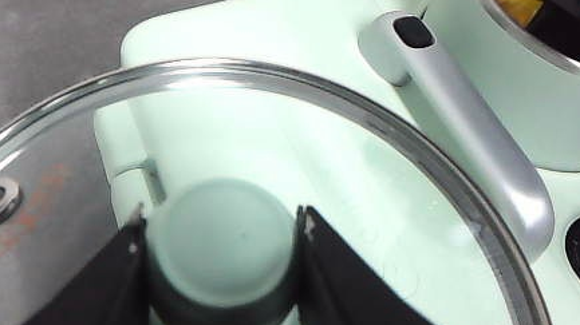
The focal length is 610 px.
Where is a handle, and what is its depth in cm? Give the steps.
Pixel: (398, 46)
Opposite edges: (377, 19), (551, 234)
Apparent size = √((551 - 377)² + (234 - 19)²) = 277 px
Physical size ≈ 13.4 cm
Distance from the camera = focal length × physical size / apparent size = 610 × 13.4 / 277 = 29.5 cm
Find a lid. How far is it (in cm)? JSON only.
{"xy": [249, 142], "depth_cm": 18.8}
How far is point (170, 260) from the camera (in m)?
0.104
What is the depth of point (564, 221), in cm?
33.9
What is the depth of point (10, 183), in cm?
16.6
